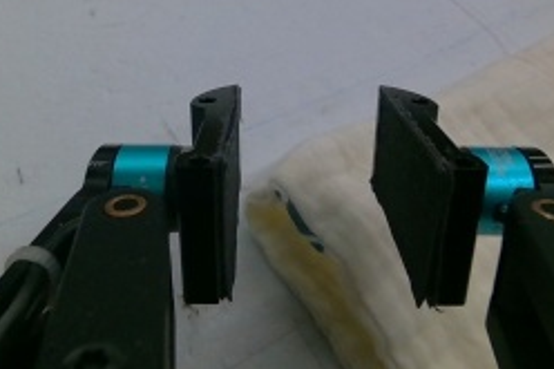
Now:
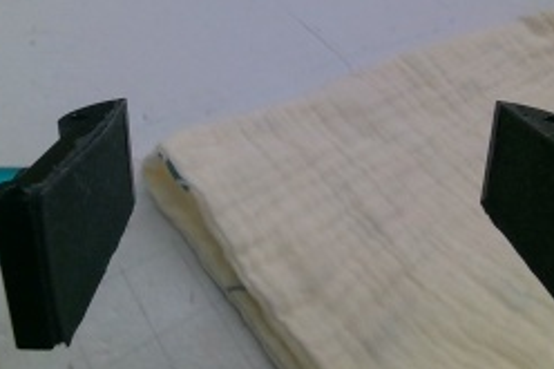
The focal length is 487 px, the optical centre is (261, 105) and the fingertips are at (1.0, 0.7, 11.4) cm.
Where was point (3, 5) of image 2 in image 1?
out of view
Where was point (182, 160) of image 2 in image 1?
[309, 203]
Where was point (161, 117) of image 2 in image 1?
[264, 119]
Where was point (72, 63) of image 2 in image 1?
[143, 41]
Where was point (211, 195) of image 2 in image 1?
[357, 261]
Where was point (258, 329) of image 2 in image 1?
out of view
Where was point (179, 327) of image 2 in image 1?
out of view
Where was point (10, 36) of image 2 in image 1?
[64, 5]
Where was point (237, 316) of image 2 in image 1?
out of view
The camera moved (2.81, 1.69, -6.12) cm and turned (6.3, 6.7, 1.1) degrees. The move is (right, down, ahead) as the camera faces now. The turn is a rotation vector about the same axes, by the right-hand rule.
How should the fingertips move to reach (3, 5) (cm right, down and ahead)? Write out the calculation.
Match in image 1: out of view, so can't triangulate
Depth by eye ≈ 24.8 cm
Right of the camera ≈ -13.3 cm
Down from the camera ≈ -5.1 cm
From the fingertips = (right, down, depth) - fingertips = (-13.3, -5.1, 24.8) - (1.0, 0.7, 11.4) = (-14.3, -5.8, 13.4) cm
Would closing now pinch that exact spot? no
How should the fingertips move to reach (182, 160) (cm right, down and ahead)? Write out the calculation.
Match in image 1: (309, 203)
Lens distortion: small
With the camera's turn undone = (309, 203) rotated by (-6.3, -6.7, -1.1) degrees = (255, 259)
Disparity in y = 259 - 160 = 99 px
Pixels from centre = 259 - 105 = 154 px
Depth = (focal length × move down - pixels from centre × move ahead) / disparity = (487 × 1.69 - 154 × (-6.12)) / 99 = (823.03 - (-942.48)) / 99 = 1765.51 / 99 = 17.8 cm
Right of the camera = (x - centre x) × depth / focal length = (182 - 261) × 17.8 / 487 = -2.9 cm
Down from the camera = (y - centre y) × depth / focal length = (160 - 105) × 17.8 / 487 = 2.0 cm
From the fingertips = (right, down, depth) - fingertips = (-2.9, 2.0, 17.8) - (1.0, 0.7, 11.4) = (-3.9, 1.3, 6.4) cm
Would closing now pinch that exact spot? no
